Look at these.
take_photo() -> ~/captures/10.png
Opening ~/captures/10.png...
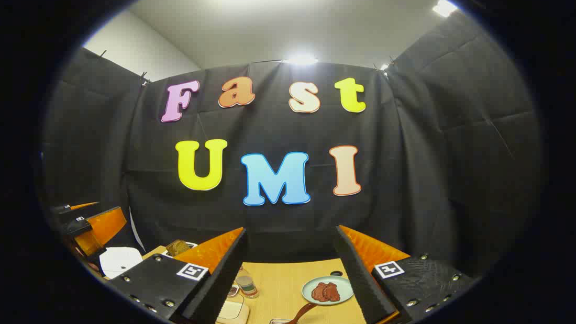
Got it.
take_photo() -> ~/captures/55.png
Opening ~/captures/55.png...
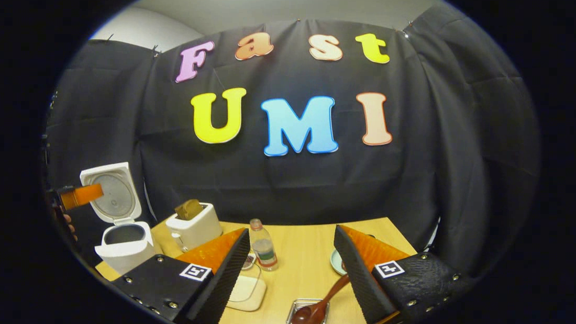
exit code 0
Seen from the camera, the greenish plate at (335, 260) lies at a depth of 42.7cm.
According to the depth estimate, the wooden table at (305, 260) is 46.9cm from the camera.
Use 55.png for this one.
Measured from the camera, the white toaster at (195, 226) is 47.1cm away.
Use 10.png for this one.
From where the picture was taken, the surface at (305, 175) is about 87.8cm away.
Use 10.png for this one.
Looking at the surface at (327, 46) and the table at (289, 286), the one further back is the surface at (327, 46).
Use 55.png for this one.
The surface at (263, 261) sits 41.3cm from the camera.
